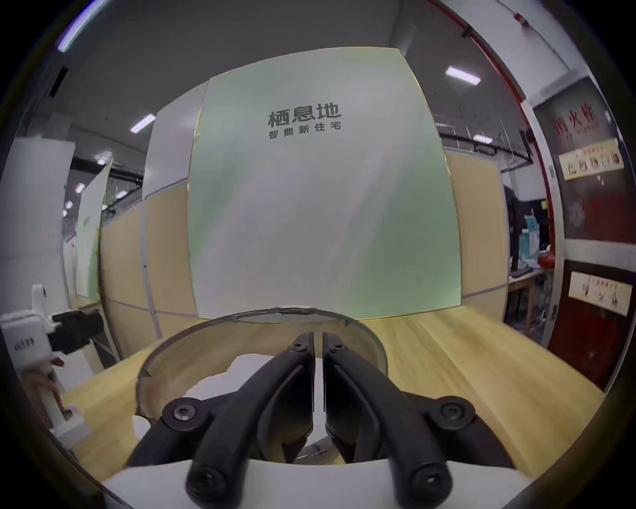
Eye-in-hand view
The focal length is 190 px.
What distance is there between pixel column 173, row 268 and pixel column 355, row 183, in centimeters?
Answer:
about 91 centimeters
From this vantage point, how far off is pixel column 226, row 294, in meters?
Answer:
about 0.71 meters
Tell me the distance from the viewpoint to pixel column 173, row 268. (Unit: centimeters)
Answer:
about 74 centimeters
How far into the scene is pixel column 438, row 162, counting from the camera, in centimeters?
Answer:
about 58 centimeters
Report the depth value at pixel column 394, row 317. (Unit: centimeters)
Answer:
about 61 centimeters
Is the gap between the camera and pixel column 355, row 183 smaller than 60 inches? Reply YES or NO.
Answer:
YES
